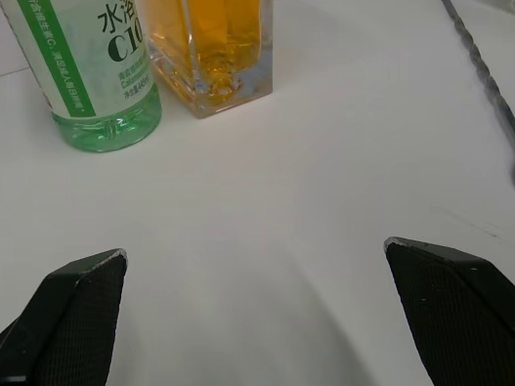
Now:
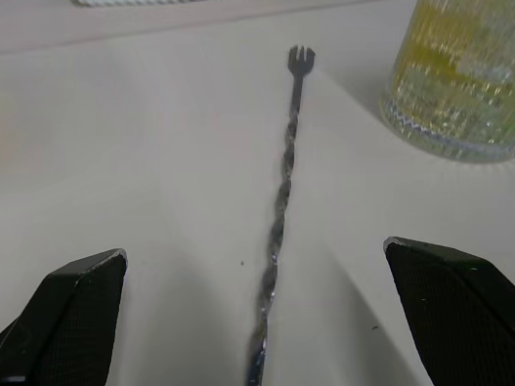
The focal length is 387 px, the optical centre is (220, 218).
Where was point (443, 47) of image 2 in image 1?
out of view
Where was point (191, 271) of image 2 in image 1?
[453, 92]
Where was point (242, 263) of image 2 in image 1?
[479, 85]
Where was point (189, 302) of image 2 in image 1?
[462, 102]
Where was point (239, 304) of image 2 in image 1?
[489, 99]
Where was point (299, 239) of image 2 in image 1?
[505, 73]
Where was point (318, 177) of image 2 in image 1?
[497, 47]
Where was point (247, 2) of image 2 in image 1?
out of view
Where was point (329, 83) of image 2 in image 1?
[473, 2]
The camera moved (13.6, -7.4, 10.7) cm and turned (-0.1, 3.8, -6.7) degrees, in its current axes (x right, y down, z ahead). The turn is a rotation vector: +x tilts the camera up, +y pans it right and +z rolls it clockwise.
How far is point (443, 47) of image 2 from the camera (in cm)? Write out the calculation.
In image 1: out of view, so can't triangulate
Depth by eye ≈ 14.4 cm
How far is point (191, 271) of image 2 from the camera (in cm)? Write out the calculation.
In image 1: (453, 92)
Lens distortion: small
With the camera's turn undone = (453, 92) rotated by (0.1, -3.8, 6.7) degrees = (432, 122)
Shift in x = 432 - 191 = 241 px
Pixels from centre = 432 - 220 = 212 px
Depth = (focal length × move right - pixels from centre × move ahead) / shift = (387 × 13.6 - 212 × 10.7) / 241 = (5263.2 - 2268.4) / 241 = 2994.8 / 241 = 12.4 cm
